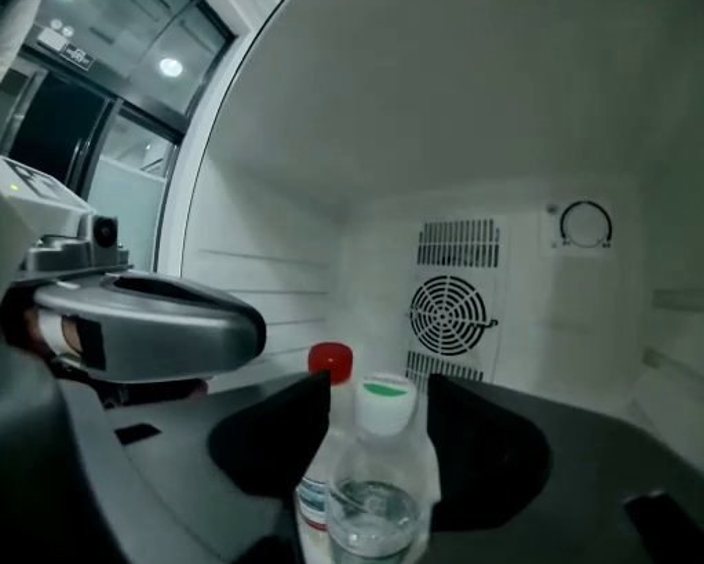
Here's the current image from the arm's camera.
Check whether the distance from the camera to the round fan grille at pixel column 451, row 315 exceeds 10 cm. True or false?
True
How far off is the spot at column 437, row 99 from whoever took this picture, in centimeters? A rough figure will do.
9 cm
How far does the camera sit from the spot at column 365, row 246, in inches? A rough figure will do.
11 in
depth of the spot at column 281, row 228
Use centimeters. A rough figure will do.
25 cm
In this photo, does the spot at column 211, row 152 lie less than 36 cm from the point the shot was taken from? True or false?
True
